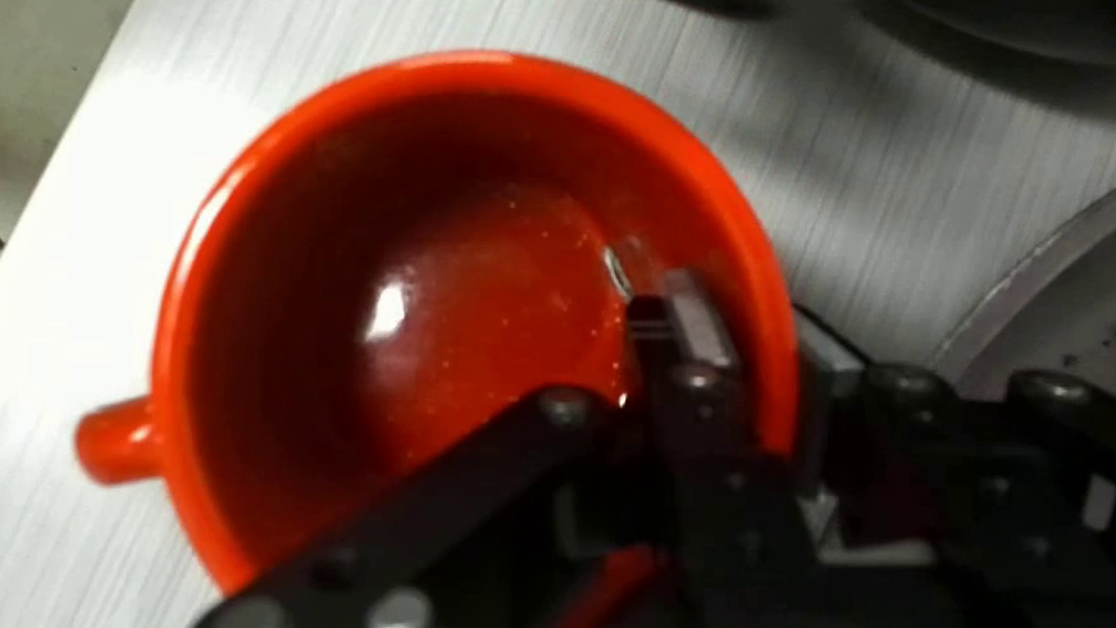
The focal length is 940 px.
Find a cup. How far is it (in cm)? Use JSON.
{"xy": [477, 280], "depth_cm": 20.7}
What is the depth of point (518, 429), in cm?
11.5
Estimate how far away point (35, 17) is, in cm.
112.9
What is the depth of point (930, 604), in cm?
9.0
